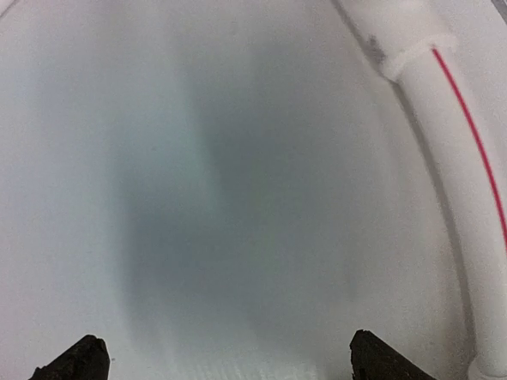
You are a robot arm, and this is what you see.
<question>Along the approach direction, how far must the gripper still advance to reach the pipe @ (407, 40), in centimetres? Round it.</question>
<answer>around 6cm</answer>
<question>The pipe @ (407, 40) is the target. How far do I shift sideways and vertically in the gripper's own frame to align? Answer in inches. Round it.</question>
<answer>right by 3in and up by 4in</answer>
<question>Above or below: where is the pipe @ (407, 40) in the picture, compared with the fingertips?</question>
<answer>above</answer>
